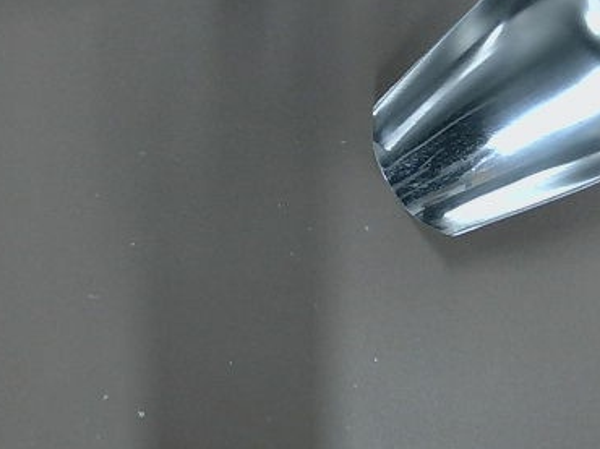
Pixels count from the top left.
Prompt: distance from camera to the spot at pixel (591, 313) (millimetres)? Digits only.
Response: 338

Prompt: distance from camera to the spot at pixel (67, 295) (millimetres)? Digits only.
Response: 380

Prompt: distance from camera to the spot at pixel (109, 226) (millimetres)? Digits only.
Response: 376

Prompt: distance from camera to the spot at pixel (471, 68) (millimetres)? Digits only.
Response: 321

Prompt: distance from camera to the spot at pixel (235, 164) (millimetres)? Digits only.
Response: 365

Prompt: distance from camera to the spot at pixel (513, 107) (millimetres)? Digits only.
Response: 320

